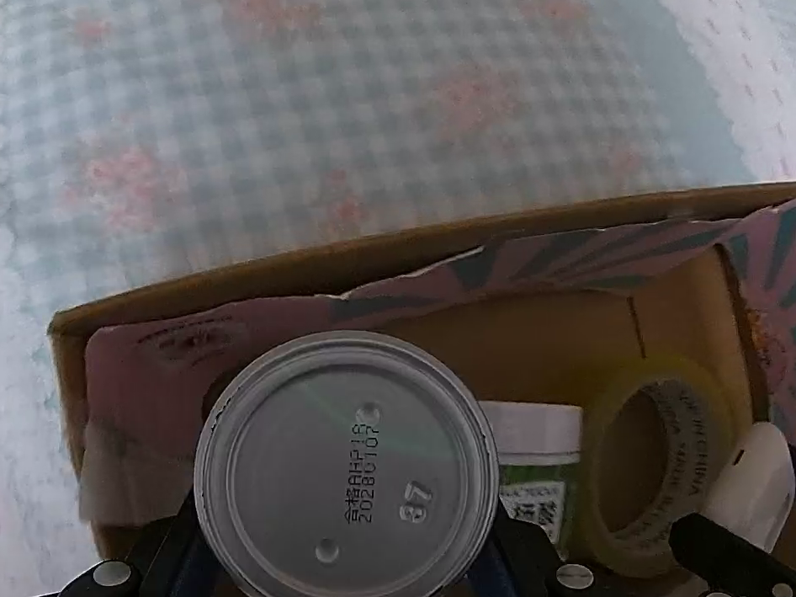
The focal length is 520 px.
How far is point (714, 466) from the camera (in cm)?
19.2
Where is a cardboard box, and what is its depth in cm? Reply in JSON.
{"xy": [76, 369], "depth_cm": 10.5}
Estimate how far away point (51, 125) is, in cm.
19.8
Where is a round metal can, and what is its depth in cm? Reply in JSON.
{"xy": [345, 474], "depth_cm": 8.5}
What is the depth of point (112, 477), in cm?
10.9
